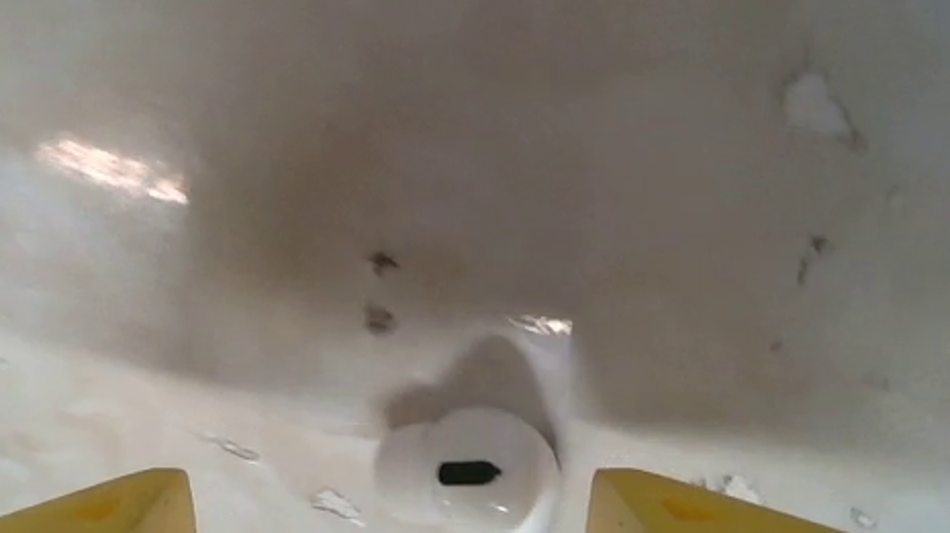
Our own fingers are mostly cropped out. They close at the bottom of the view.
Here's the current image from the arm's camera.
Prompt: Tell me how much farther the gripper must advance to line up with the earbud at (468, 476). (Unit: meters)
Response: Still 0.005 m.

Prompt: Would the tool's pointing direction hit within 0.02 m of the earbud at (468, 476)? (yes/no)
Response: yes

